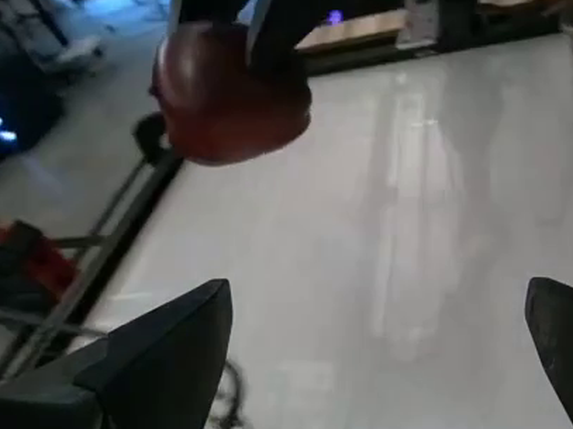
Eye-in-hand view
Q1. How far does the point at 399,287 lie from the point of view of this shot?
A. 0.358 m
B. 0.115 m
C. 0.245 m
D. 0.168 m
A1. A

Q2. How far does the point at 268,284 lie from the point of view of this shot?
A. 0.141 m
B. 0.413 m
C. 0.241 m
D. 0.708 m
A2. B

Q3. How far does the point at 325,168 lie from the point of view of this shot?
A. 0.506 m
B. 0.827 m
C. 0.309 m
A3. A

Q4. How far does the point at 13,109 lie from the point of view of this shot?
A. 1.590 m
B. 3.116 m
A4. B

